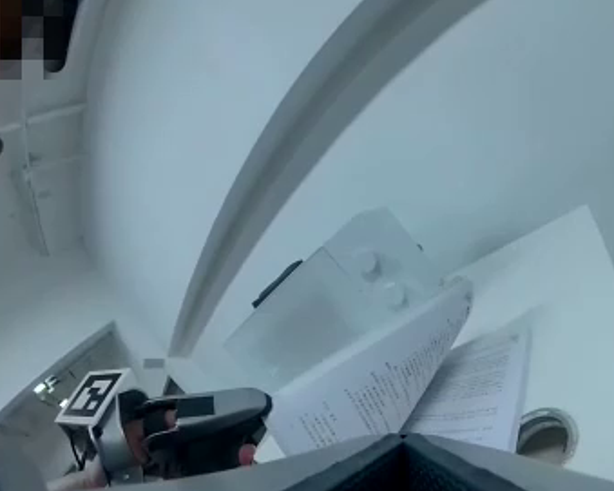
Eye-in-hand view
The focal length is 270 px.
Tell me which of point <540, 124> and point <314, 134> is more distant from the lens. Tell me briefly.
Point <314, 134>, by depth.
Relative to the camera, is point <482, 180> nearer than point <384, 229>? (yes/no)
No.
Quick one: depth of point <500, 261>? Tell me briefly.
Somewhere near 19.1 inches.
What is the direct line distance between point <384, 229> and point <482, 180>? Tell me briefly.
Estimated: 17.2 inches.
